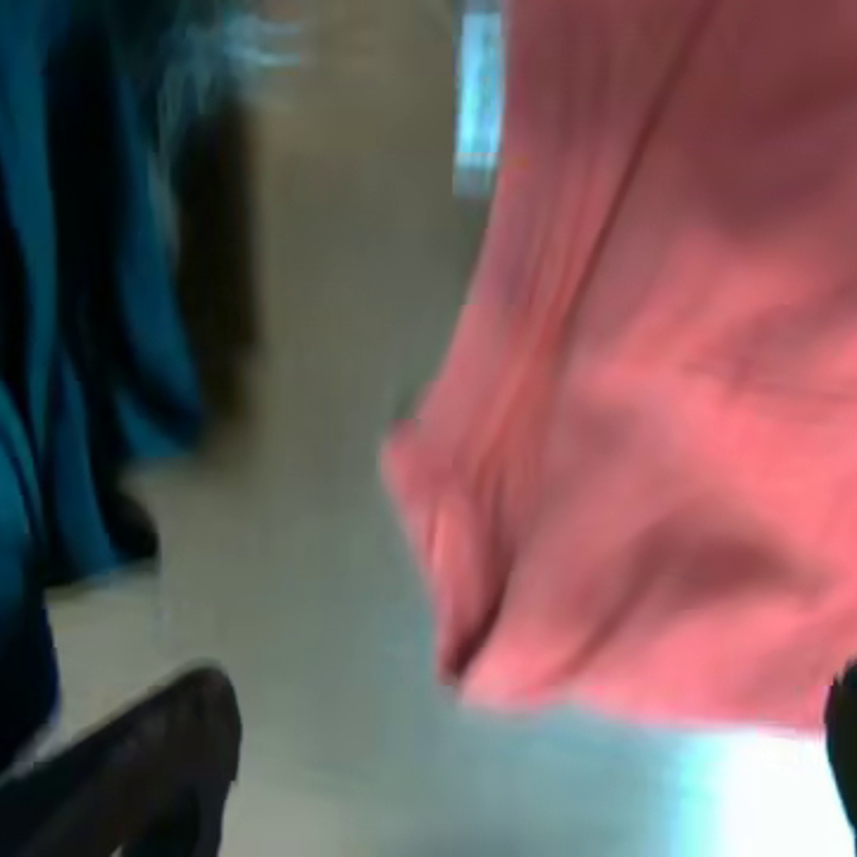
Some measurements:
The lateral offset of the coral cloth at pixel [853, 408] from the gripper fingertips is 0.073 m right.
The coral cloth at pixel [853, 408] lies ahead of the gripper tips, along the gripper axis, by 0.088 m.
